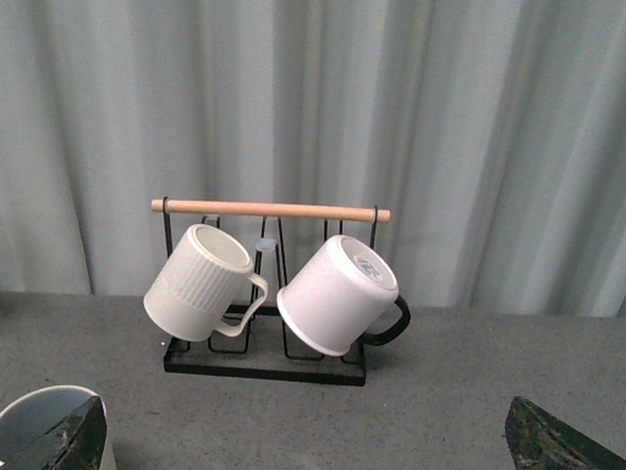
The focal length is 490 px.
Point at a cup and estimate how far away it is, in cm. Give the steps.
Position in the image: (188, 299)
Edges: (179, 337), (239, 243)
Span in pixels = sqrt((239 - 179)^2 + (337 - 243)^2) = 112 px
Real span ≈ 11.5 cm
Distance from the camera = focal length * real span / span in pixels = 490 * 11.5 / 112 = 50.3 cm
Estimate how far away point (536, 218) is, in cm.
62.4
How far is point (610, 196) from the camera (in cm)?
60.7
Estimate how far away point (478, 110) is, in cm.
55.2
